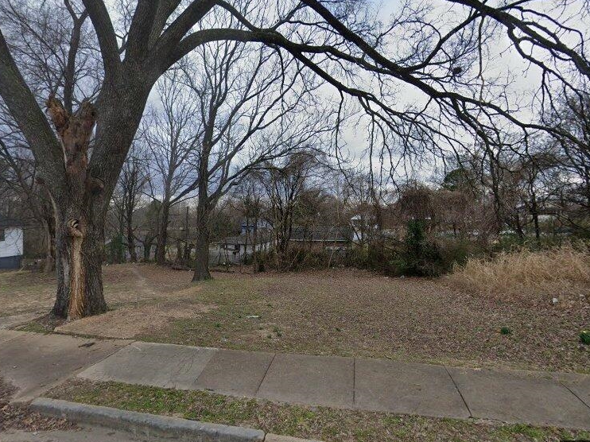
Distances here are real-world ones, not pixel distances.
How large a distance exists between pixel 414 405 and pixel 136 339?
12.7 ft

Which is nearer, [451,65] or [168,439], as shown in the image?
[168,439]

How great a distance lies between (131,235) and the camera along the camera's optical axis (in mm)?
27746

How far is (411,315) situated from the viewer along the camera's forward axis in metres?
6.84

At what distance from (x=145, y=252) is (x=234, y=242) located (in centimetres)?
931

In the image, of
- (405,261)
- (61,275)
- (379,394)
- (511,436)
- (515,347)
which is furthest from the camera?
(405,261)

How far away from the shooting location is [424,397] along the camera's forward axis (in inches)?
134

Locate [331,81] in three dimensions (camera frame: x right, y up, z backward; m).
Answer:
(0.81, 3.11, -7.72)

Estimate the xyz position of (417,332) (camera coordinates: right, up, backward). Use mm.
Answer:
(1993, -1825, -5608)

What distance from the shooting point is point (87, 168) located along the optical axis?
19.4ft

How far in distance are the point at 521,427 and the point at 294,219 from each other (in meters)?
16.7

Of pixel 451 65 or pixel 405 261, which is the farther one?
pixel 405 261

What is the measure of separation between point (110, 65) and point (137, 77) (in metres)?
0.57

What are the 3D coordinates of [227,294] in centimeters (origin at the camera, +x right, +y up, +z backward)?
(-190, -206, -960)

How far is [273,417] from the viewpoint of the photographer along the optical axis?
3.09 metres

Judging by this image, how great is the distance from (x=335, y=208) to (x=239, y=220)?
22.0 feet

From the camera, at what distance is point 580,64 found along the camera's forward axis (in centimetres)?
483

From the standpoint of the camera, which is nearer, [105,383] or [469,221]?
[105,383]

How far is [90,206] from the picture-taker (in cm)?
596

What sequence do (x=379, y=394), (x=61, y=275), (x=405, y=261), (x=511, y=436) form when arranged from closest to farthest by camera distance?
(x=511, y=436)
(x=379, y=394)
(x=61, y=275)
(x=405, y=261)

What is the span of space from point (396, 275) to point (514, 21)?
12.6 meters

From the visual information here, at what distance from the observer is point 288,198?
63.9 ft

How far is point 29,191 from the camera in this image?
693 inches
